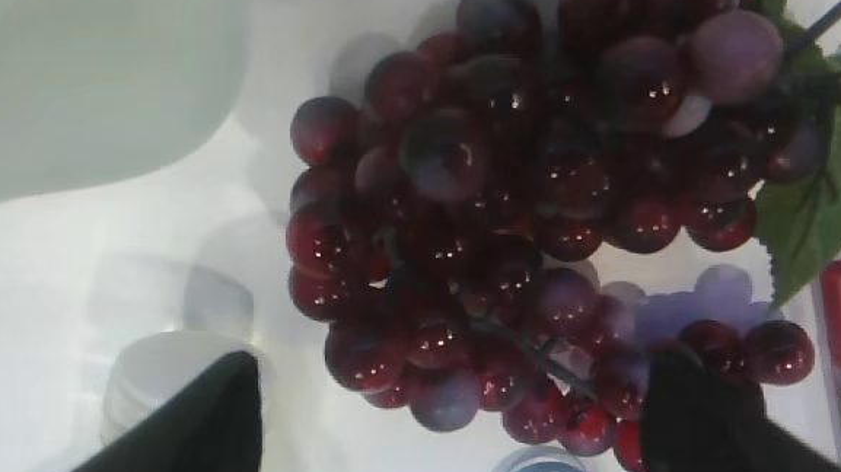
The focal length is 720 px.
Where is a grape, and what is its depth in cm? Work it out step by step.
Pixel: (736, 50)
Endpoints: (724, 15), (752, 97)
Span in pixels = √((752 - 724)² + (97 - 15)²) = 87 px
Physical span ≈ 1.7 cm
Depth = focal length · physical span / span in pixels = 720 · 1.7 / 87 = 14.1 cm
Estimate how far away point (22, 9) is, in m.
0.18
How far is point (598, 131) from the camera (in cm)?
15.0
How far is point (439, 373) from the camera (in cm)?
17.0
